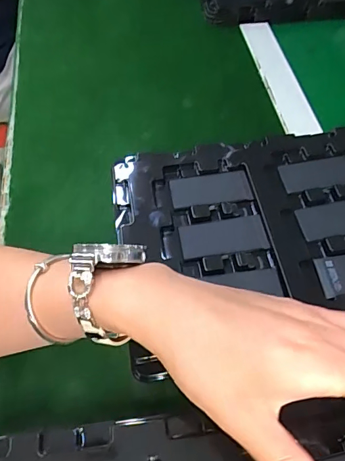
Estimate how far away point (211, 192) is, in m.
0.41
